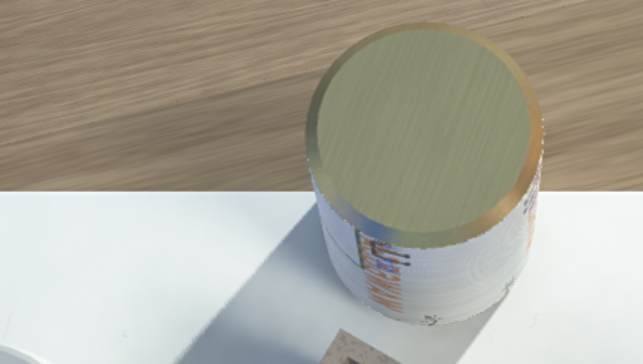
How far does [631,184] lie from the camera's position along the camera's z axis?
812 mm

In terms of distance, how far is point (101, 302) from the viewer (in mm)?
809

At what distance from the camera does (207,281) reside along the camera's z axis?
2.655 feet

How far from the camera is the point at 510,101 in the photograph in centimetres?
70.6

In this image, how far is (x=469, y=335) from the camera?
0.798 metres

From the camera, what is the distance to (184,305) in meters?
0.807

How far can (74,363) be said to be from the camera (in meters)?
0.804

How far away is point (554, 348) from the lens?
2.607 ft
